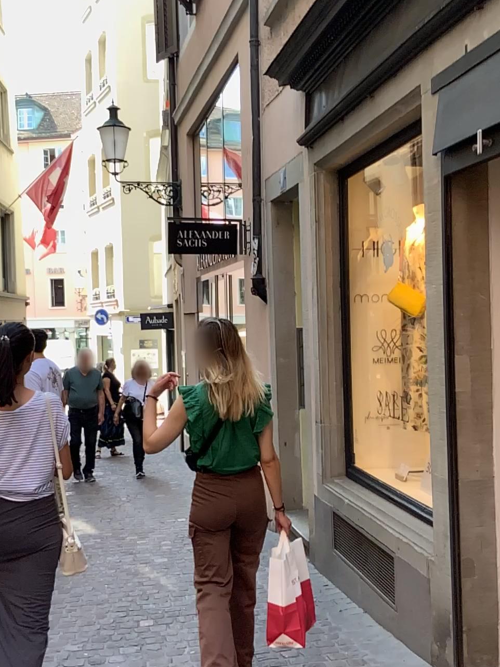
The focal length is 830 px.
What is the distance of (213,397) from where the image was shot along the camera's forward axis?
3430mm

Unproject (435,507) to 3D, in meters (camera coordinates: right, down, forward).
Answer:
(0.82, 0.77, 3.67)

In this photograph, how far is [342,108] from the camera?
15.1 feet

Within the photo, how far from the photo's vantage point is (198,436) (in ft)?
11.3

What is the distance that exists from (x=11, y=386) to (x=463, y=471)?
75.8 inches

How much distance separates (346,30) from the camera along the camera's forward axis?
4.35m

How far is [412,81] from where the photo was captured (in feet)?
12.1

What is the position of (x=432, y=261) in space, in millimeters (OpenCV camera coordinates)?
(784, -310, 3603)

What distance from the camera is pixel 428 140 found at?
3544 millimetres

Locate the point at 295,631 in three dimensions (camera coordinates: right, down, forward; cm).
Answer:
(20, 131, 362)

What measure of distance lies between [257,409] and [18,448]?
983mm

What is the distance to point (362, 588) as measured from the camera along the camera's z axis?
15.5 ft

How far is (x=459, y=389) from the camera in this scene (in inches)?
141

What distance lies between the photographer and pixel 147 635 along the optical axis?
4297mm
